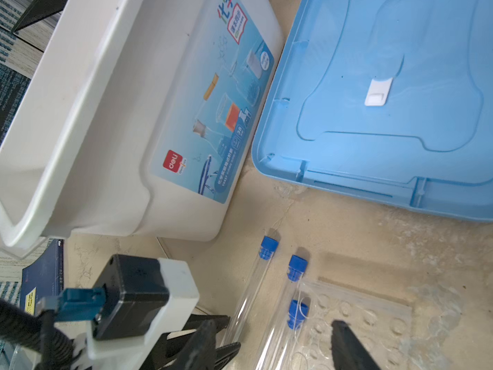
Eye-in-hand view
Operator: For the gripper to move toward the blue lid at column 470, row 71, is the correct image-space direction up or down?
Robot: Up.
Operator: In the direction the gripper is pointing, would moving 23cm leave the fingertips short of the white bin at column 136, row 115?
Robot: No.
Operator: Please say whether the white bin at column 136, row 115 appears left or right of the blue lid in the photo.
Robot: Left.
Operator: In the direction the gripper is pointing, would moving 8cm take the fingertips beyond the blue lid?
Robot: No.
